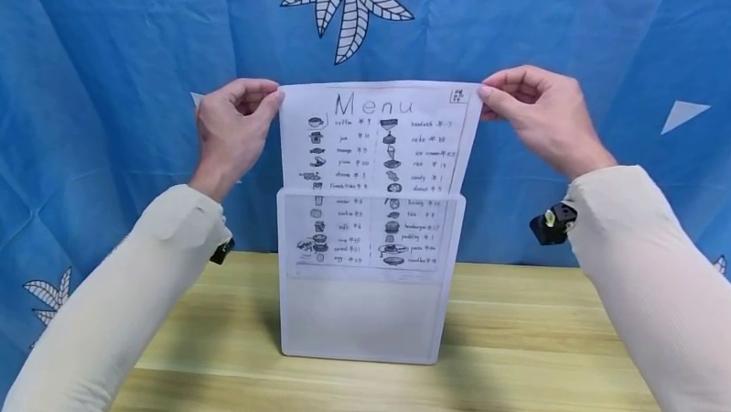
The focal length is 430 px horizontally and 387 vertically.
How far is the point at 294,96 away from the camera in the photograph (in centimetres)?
43.4

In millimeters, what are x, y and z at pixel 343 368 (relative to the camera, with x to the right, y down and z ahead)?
(-34, 265, 651)

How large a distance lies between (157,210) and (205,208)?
40 millimetres

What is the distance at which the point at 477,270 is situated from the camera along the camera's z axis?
2.784 feet

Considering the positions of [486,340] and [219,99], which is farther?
[486,340]

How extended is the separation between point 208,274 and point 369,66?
494 mm

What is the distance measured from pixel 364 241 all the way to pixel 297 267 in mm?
99

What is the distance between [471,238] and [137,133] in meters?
0.596

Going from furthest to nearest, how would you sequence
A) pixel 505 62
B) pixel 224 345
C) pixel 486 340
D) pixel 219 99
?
pixel 486 340
pixel 224 345
pixel 505 62
pixel 219 99

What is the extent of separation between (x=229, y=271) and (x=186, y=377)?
217 millimetres

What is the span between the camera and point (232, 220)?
0.731 m

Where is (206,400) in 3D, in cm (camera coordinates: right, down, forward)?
(-22.2, 30.2, 59.1)

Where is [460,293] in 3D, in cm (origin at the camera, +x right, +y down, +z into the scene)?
(16.4, 17.0, 80.7)

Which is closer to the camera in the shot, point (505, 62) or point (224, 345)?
point (505, 62)

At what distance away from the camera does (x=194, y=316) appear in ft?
2.277

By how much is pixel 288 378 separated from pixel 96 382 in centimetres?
39.3

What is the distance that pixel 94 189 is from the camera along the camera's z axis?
0.676m

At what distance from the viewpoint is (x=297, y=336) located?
629 millimetres

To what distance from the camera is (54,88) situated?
0.551 m

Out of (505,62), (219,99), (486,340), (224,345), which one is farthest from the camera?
(486,340)

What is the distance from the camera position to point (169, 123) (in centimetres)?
60.2

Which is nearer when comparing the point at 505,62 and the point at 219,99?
the point at 219,99

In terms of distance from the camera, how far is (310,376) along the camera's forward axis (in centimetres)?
63.7
